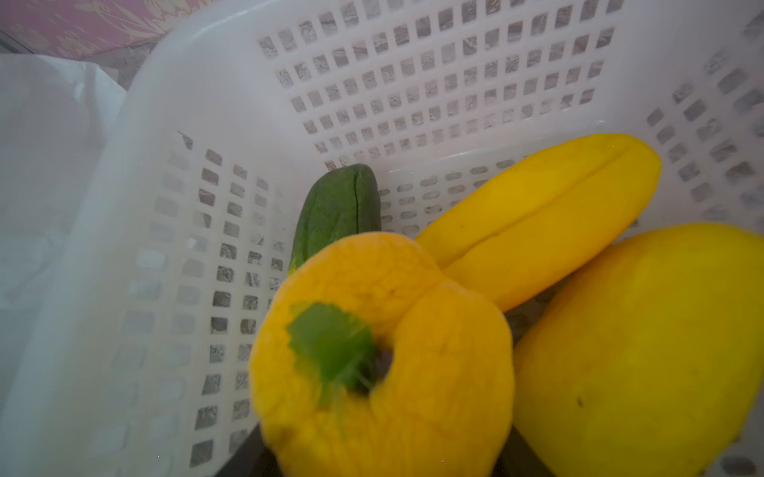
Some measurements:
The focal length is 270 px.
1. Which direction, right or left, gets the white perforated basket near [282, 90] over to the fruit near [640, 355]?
right
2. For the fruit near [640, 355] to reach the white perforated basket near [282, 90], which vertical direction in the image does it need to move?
up
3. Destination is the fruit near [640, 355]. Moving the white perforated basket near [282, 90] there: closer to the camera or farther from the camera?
closer
